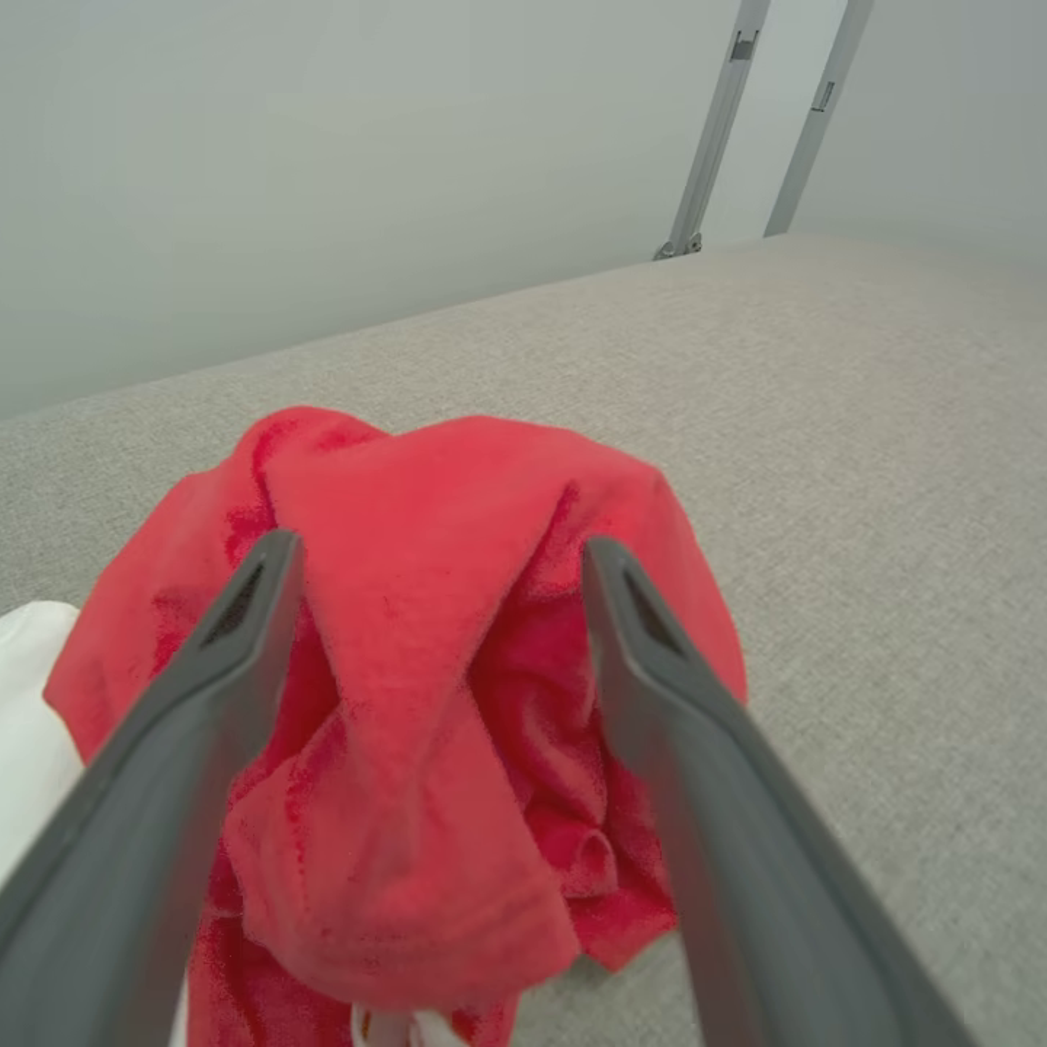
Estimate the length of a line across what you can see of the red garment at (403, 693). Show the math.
Physical size ≈ 12.6 cm
Endpoints: (285, 411), (526, 986)
Apparent size = √((526 - 285)² + (986 - 411)²) = 623 px
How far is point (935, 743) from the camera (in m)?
0.224
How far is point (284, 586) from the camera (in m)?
0.098
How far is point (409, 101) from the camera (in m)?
0.653
